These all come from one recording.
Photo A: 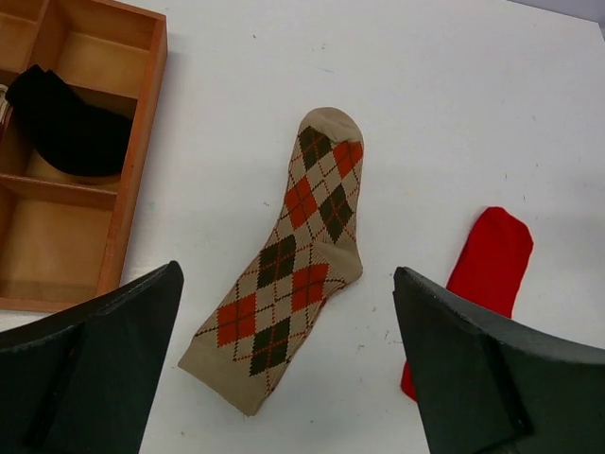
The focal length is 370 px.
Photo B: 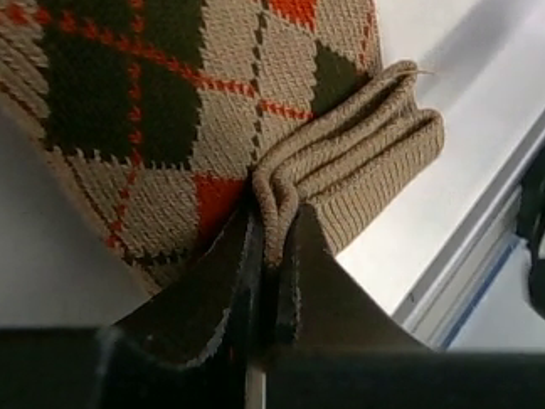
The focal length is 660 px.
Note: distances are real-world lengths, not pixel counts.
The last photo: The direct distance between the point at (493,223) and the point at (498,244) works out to 27 mm.
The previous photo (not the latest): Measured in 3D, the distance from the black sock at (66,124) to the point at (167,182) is 89 mm.
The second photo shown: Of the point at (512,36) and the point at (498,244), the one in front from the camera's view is the point at (512,36).
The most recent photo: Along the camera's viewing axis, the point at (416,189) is 231 mm out.
